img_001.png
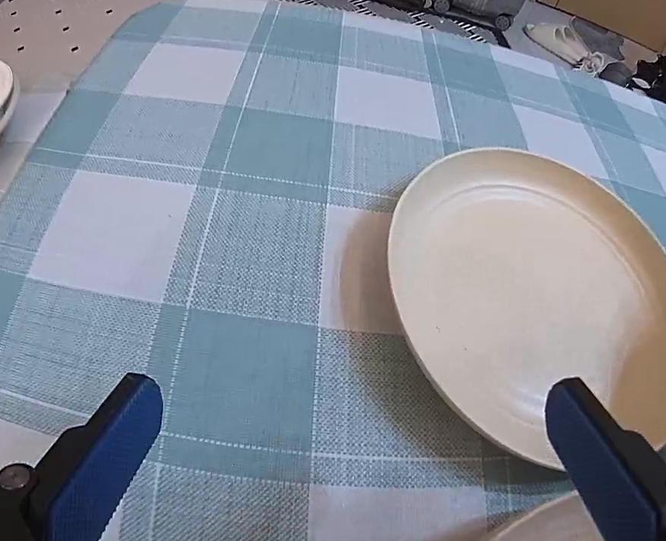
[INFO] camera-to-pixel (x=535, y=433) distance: 23.1cm
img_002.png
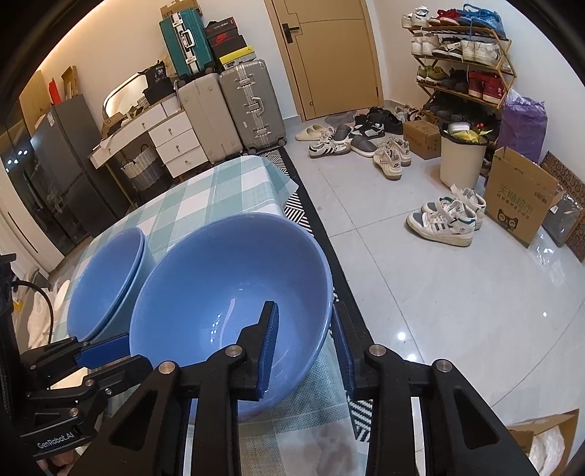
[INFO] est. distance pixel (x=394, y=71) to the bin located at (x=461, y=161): 192.6cm
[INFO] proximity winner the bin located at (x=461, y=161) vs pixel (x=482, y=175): the bin located at (x=461, y=161)
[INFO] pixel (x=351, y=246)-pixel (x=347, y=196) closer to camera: pixel (x=351, y=246)
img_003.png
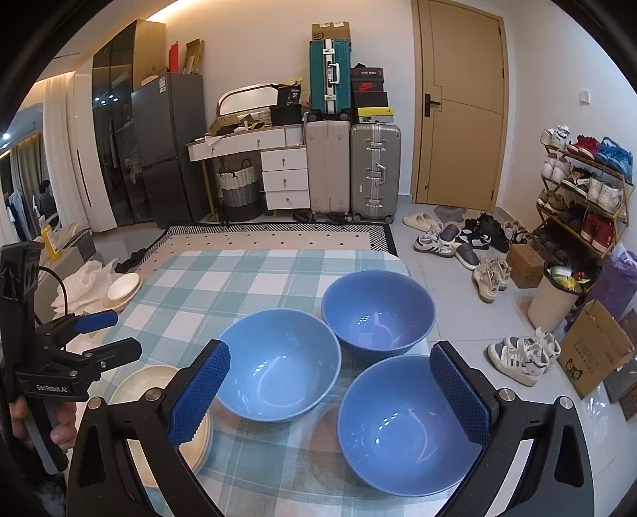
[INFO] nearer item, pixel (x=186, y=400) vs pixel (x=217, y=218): pixel (x=186, y=400)
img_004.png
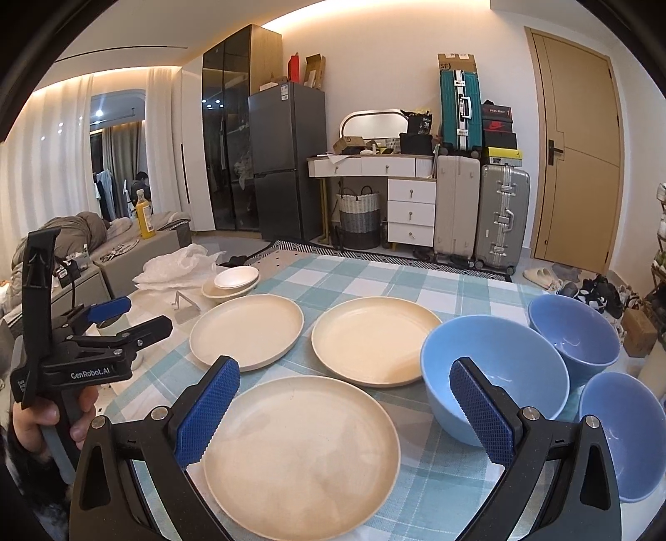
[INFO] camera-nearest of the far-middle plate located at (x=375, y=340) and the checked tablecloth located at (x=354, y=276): the far-middle plate
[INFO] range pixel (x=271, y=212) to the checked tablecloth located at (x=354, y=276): 204.1cm
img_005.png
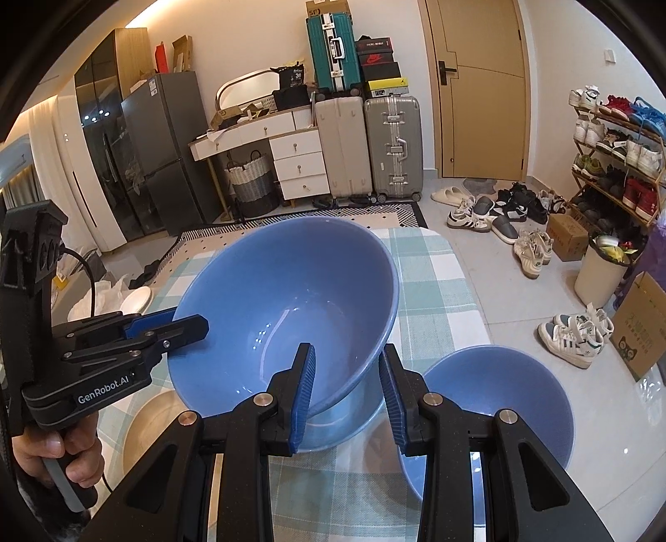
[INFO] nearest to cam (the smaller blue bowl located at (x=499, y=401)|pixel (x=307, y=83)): the smaller blue bowl located at (x=499, y=401)
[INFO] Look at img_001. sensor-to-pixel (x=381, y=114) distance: 38.0cm
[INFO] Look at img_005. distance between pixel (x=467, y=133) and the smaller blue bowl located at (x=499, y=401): 248.7cm
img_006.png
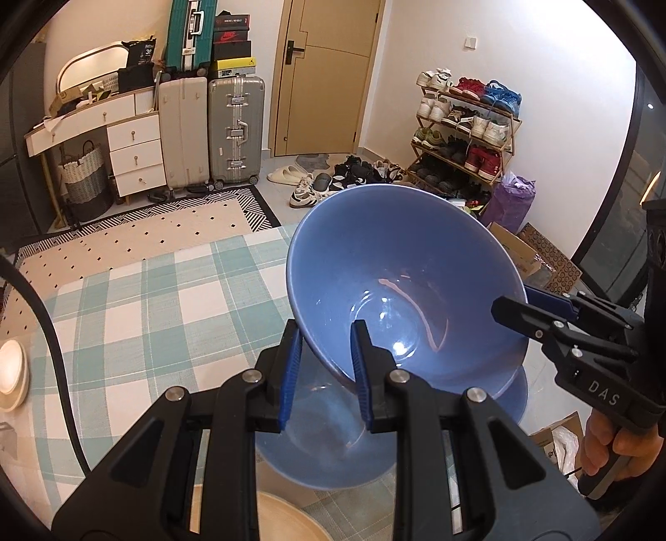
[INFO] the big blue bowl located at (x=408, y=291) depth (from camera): 23.6cm
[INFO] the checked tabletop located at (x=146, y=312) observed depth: 43.6cm
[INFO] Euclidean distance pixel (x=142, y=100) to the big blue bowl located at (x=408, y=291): 210.8cm
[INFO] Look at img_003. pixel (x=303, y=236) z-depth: 186.5cm
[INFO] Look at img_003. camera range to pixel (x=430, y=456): 25.0cm
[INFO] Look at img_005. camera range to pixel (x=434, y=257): 53.3cm
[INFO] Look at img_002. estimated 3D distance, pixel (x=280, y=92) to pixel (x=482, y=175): 202.7cm
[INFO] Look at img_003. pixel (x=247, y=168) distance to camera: 192.9cm
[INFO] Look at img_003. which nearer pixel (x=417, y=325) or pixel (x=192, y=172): pixel (x=417, y=325)
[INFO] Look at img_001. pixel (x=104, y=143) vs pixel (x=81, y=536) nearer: pixel (x=81, y=536)
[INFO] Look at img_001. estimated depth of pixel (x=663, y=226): 37.4cm
